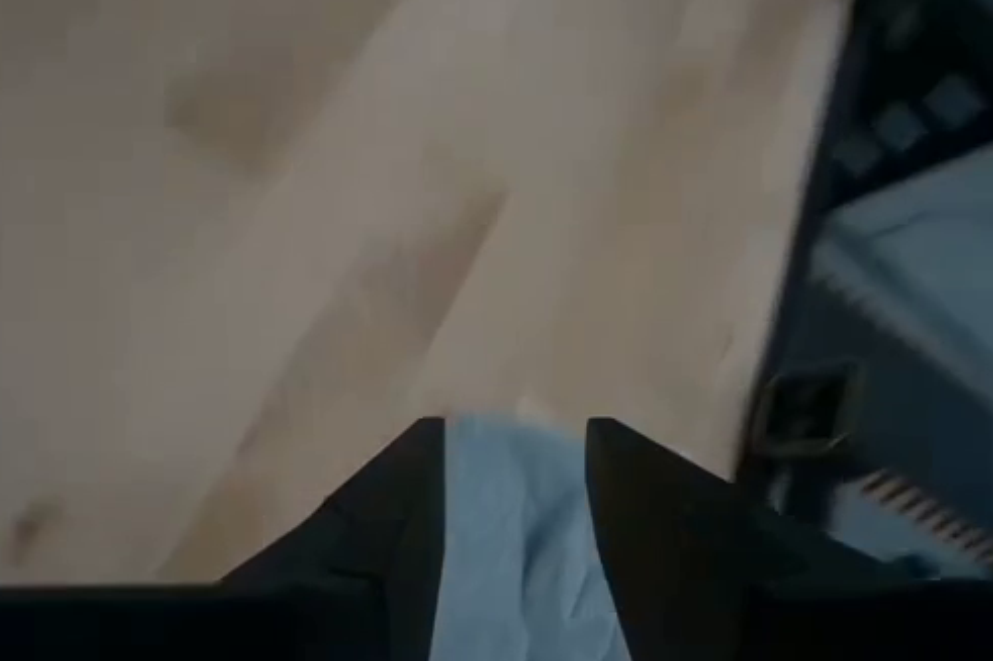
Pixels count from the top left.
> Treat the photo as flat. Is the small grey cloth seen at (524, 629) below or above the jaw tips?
below
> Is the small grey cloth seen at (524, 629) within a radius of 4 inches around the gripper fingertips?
no
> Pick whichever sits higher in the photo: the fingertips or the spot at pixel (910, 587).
the fingertips
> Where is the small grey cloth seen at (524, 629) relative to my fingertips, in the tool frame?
right 0.5 inches, down 5.0 inches, forward 3.6 inches
